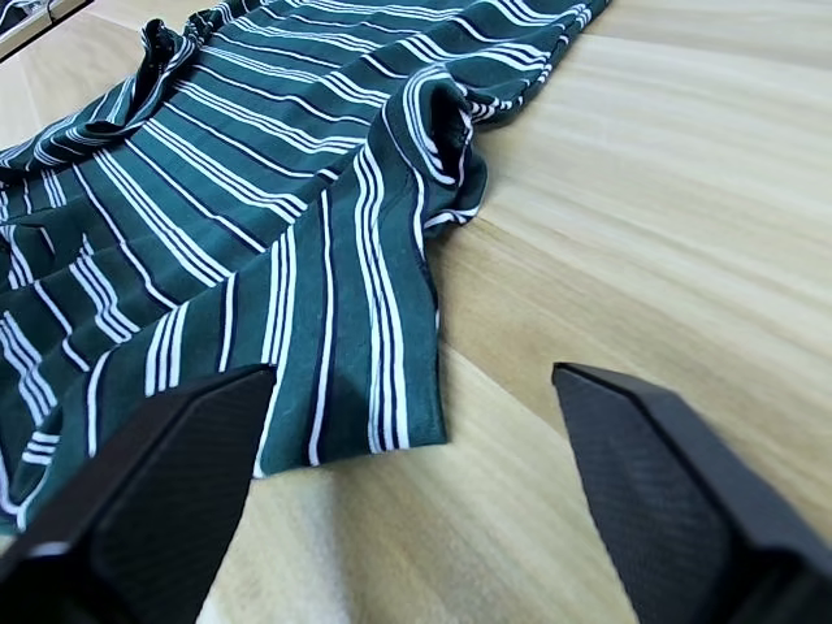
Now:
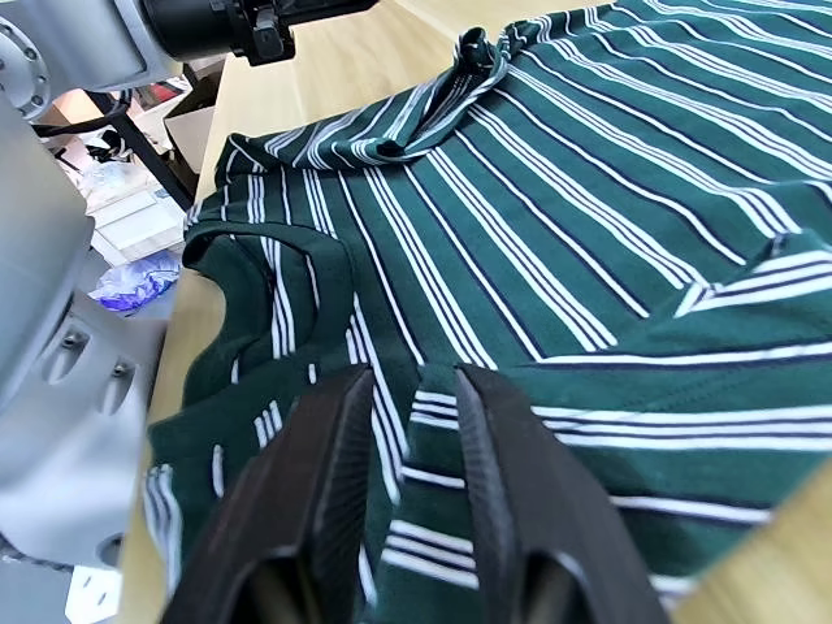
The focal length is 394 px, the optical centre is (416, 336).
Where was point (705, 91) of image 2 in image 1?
[327, 25]
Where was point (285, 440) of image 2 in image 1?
on the gripper
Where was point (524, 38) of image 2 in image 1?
[210, 23]
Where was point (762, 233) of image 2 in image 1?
[332, 94]
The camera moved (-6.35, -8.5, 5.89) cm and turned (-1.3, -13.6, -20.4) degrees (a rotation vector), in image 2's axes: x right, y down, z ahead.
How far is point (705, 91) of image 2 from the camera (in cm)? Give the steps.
Same point in image 1: (327, 25)
Lens distortion: small
With the camera's turn undone = (327, 25) rotated by (1.3, 13.6, 20.4) degrees = (537, 12)
Shift in x = 537 - 705 = -168 px
Pixels from centre = 537 - 416 = 121 px
Depth = (focal length * move right - pixels from centre * move ahead) / shift = (394 * (-6.35) - 121 * 5.89) / (-168) = (-2501.9 - 712.69) / (-168) = -3214.59 / (-168) = 19.1 cm
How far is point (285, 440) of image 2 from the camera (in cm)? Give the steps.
Same point in image 1: it moves with the camera, so can't triangulate
Depth by eye ~ 7.0 cm
